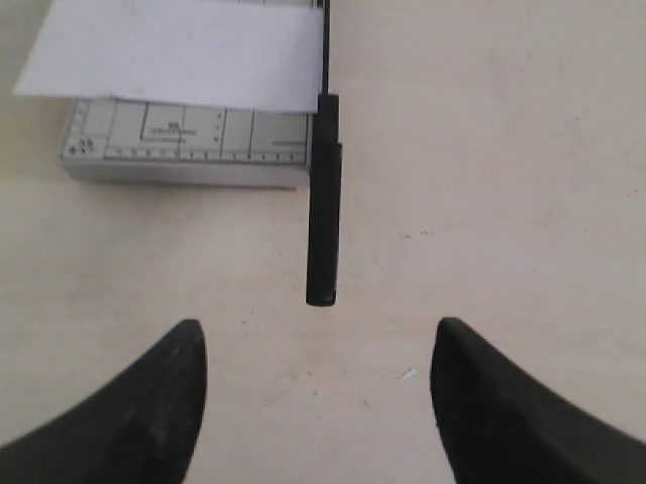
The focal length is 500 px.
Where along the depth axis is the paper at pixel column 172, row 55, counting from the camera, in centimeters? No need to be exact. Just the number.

39

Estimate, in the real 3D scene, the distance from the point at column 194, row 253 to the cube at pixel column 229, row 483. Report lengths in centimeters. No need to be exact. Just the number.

not in the image

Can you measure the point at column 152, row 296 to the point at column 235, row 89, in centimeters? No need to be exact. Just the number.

16

